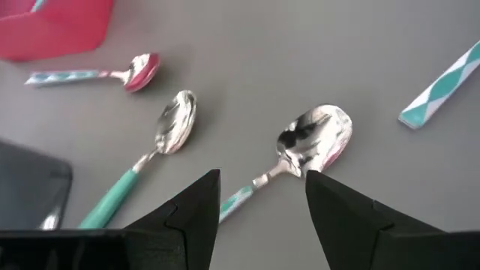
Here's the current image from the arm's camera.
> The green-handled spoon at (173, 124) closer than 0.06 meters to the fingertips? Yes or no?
No
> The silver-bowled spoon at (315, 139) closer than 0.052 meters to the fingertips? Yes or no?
No
